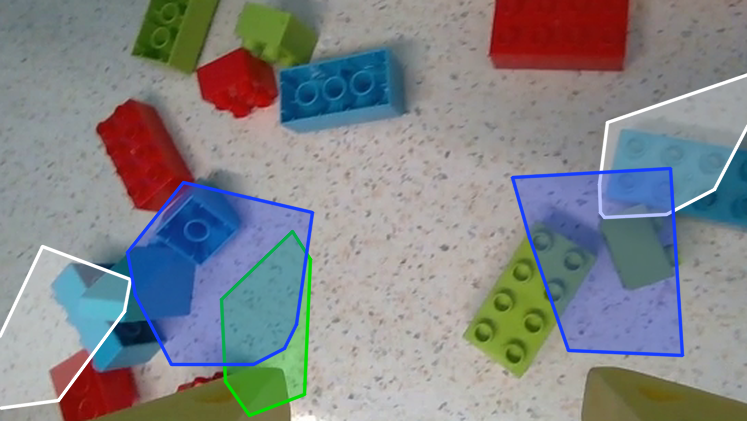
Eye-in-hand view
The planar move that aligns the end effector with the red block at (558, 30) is 2.4 in right and 1.2 in up.
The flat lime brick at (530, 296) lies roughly 6.0 in from the fingertips.
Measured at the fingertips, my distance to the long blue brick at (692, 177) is 7.1 in.
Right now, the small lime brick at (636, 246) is 6.0 in from the gripper tips.
